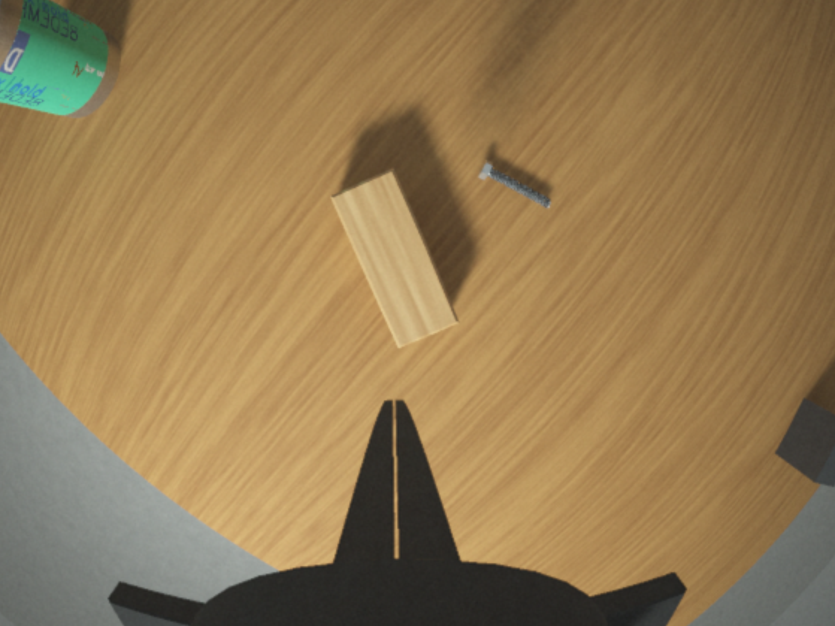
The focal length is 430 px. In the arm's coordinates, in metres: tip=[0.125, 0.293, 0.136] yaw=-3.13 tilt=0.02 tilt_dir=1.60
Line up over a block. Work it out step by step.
Block: pixel (395, 257)
Where the gripper would land: (393, 343)
Error right in the picture: about 0.002 m
Error up in the picture: about 0.052 m
Picture right, in the arm's axes = (cos(yaw), sin(yaw)) = (cos(-3.13), sin(-3.13)) = (-1.000, -0.012)
Picture up, in the arm's axes = (-sin(yaw), cos(yaw)) = (0.012, -1.000)
Move = error right * picture right + error up * picture up = 0.002 * (-1.000, -0.012) + 0.052 * (0.012, -1.000) = (-0.001, -0.052) m
Goal = tip + move = (0.125, 0.293) + (-0.001, -0.052) = (0.124, 0.241) m
Distance to move = sqrt((-0.001)^2 + (-0.052)^2) = 0.052 m
Lined up before moving (within 0.02 m)? 0.052 >= 0.02, so no
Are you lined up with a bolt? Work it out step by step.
Bolt: pixel (513, 184)
Where the gripper would land: (393, 343)
Error right in the picture: about 0.067 m
Error up in the picture: about 0.088 m
Picture right, in the arm's axes = (cos(yaw), sin(yaw)) = (cos(-3.13), sin(-3.13)) = (-1.000, -0.012)
Picture up, in the arm's axes = (-sin(yaw), cos(yaw)) = (0.012, -1.000)
Move = error right * picture right + error up * picture up = 0.067 * (-1.000, -0.012) + 0.088 * (0.012, -1.000) = (-0.066, -0.089) m
Goal = tip + move = (0.125, 0.293) + (-0.066, -0.089) = (0.059, 0.204) m
Distance to move = sqrt((-0.066)^2 + (-0.089)^2) = 0.111 m
Lined up (within 0.02 m)? 0.111 >= 0.02, so no
